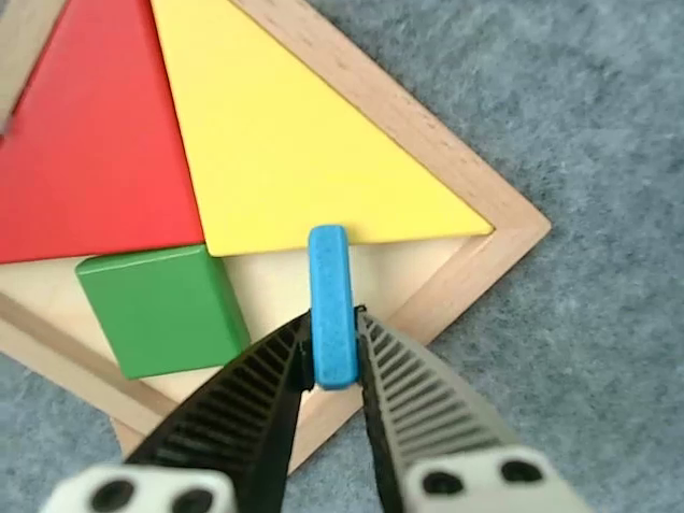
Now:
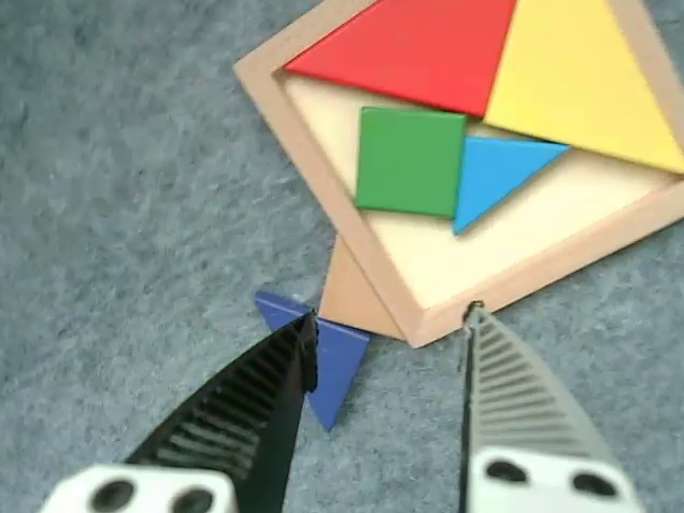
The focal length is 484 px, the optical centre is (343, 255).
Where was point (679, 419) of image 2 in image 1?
[607, 470]
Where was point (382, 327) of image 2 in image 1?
hidden
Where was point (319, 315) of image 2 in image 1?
hidden
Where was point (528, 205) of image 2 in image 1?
hidden
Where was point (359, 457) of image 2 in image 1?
out of view
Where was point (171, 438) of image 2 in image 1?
on the gripper
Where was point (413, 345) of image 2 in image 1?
hidden
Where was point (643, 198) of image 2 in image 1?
[444, 267]
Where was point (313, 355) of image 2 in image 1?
on the gripper
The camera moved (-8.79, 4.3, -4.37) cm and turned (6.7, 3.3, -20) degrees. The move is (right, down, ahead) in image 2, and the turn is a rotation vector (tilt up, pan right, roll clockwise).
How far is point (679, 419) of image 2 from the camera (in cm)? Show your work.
In image 1: (607, 470)
Lens distortion: small
Without the rotation = (607, 470) rotated by (-6.7, -3.3, 20) degrees = (487, 613)
Parallax in y = 613 - 419 = 194 px
Pixels from centre = 613 - 255 = 358 px
Depth = (focal length · move down - pixels from centre · move ahead) / parallax = (484 · 4.3 - 358 · (-4.37)) / 194 = (2081.2 - (-1564.46)) / 194 = 3645.66 / 194 = 18.8 cm
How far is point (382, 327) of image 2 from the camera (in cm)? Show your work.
In image 1: hidden, so can't triangulate
Depth ≈ 18.3 cm
